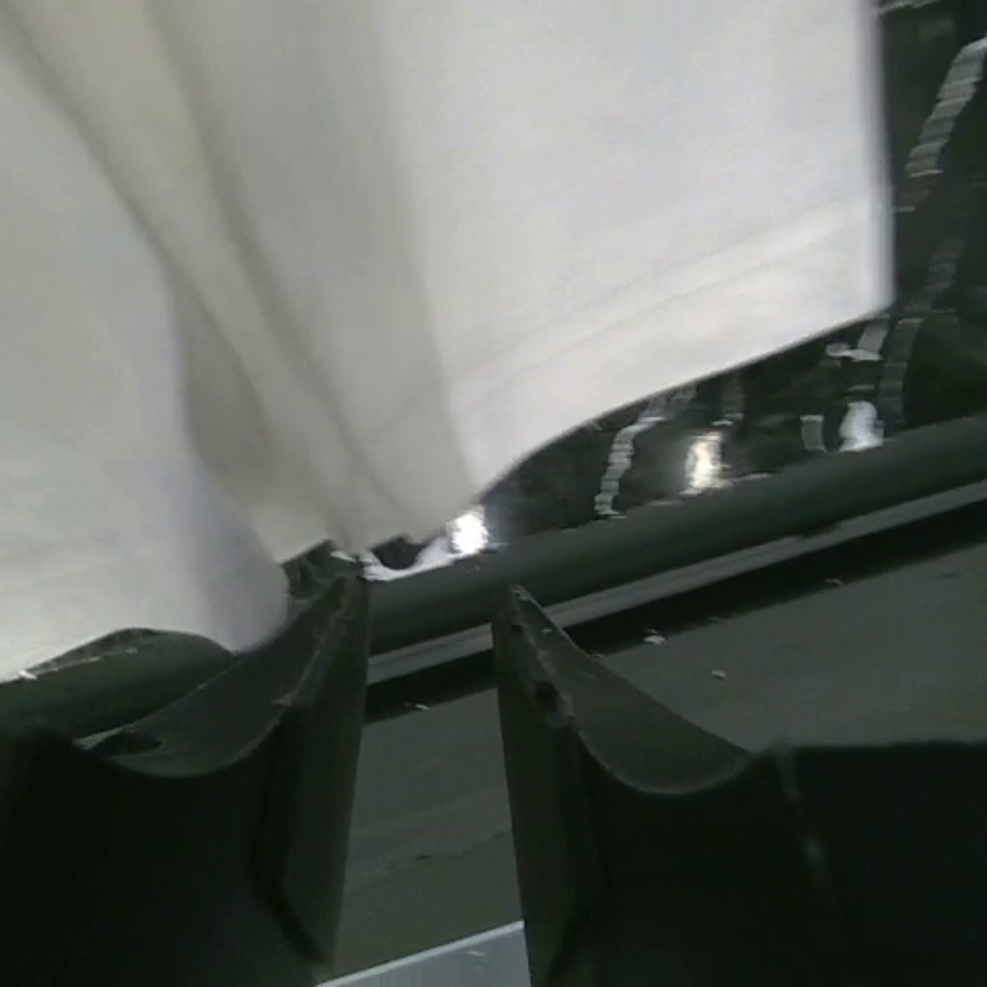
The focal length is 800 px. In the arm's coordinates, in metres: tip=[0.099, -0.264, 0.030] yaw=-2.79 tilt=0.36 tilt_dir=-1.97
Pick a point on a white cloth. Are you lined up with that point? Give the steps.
White cloth: at (147, 276)
Where the gripper would land: (407, 538)
Error right in the picture: about -0.041 m
Error up in the picture: about 0.058 m
Picture right, in the arm's axes = (cos(yaw), sin(yaw)) = (cos(-2.79), sin(-2.79)) = (-0.939, -0.344)
Picture up, in the arm's axes = (-sin(yaw), cos(yaw)) = (0.344, -0.939)
Move = error right * picture right + error up * picture up = -0.041 * (-0.939, -0.344) + 0.058 * (0.344, -0.939) = (0.058, -0.040) m
New position = tip + move = (0.099, -0.264) + (0.058, -0.040) = (0.157, -0.304) m
Distance to move = sqrt(0.058^2 + (-0.040)^2) = 0.070 m
Lined up (within 0.02 m)? 0.070 >= 0.02, so no
